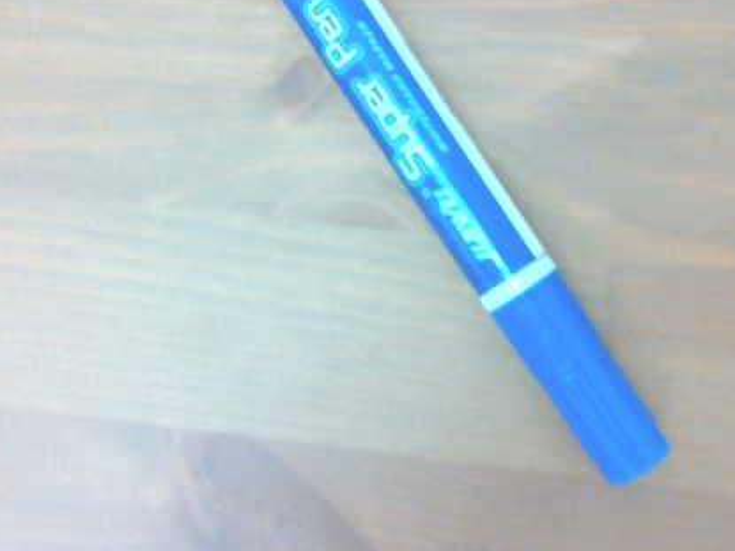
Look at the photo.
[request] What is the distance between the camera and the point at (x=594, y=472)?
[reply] I'd say 22.1 centimeters.
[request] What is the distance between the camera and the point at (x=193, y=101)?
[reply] I'd say 22.7 centimeters.
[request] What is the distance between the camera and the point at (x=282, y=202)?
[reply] I'd say 22.5 centimeters.
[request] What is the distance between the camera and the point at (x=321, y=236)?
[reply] I'd say 22.5 centimeters.
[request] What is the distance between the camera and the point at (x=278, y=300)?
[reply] I'd say 22.4 centimeters.
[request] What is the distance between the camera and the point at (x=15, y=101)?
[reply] I'd say 22.8 centimeters.
